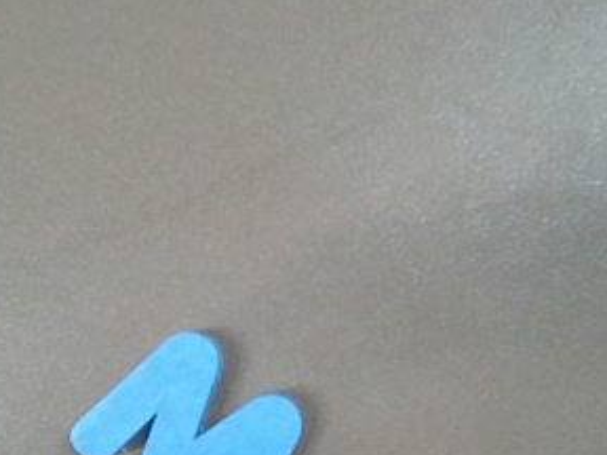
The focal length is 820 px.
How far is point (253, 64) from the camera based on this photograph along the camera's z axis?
16.3cm

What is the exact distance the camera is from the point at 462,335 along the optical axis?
0.16 metres

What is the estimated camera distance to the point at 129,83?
163 mm

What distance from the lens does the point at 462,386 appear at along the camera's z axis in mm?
155

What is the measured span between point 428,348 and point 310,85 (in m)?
0.06

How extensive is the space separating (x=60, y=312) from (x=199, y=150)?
41mm

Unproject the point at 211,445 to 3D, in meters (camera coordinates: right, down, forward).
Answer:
(-0.017, 0.040, 0.146)

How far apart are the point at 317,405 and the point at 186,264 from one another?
0.122 ft

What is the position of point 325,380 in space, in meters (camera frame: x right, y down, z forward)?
(0.004, 0.029, 0.155)

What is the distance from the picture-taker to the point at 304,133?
161mm

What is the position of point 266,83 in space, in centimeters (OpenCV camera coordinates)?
(-0.7, -2.7, 16.3)

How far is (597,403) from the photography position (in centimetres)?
15.4

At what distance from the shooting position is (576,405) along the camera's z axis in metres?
0.15

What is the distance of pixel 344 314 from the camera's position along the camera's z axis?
15.7 centimetres

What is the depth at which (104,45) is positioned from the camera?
0.16 metres

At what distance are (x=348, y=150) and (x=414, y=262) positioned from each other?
25mm

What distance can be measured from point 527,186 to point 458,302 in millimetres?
26

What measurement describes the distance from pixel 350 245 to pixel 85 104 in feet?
0.19
